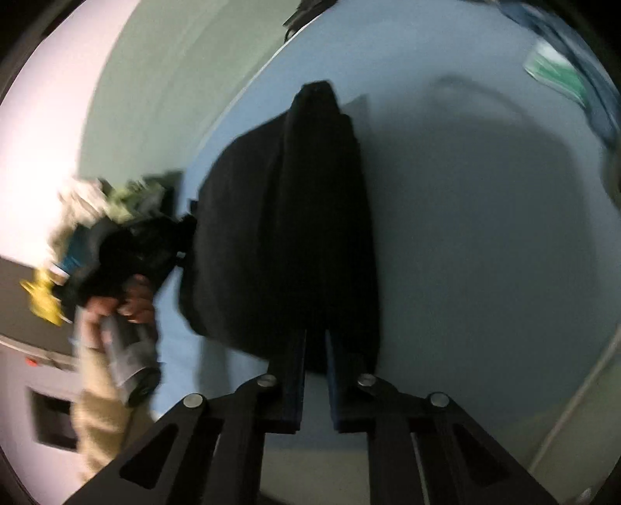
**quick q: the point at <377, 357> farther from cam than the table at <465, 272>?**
Yes

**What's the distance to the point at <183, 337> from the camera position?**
37.7 cm

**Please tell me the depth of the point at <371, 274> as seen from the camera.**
13.9 cm

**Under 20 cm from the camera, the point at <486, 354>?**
Yes

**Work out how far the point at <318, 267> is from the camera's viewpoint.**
13.5 cm

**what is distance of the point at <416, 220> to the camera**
13.5 cm

